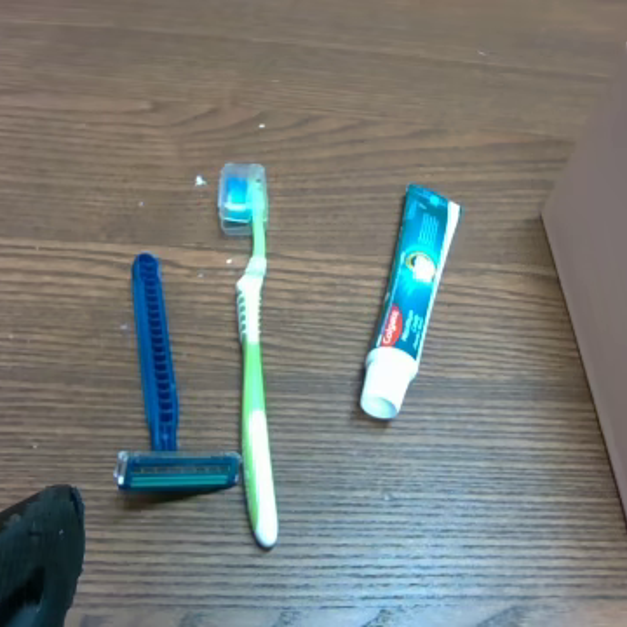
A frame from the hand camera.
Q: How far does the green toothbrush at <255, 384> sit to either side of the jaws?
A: left 45 millimeters
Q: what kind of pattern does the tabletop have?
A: dark wood grain
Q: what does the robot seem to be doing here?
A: picking up toiletries
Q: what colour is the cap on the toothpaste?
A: white
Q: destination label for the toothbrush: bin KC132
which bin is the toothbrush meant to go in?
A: the toothbrush should go in bin KC132.
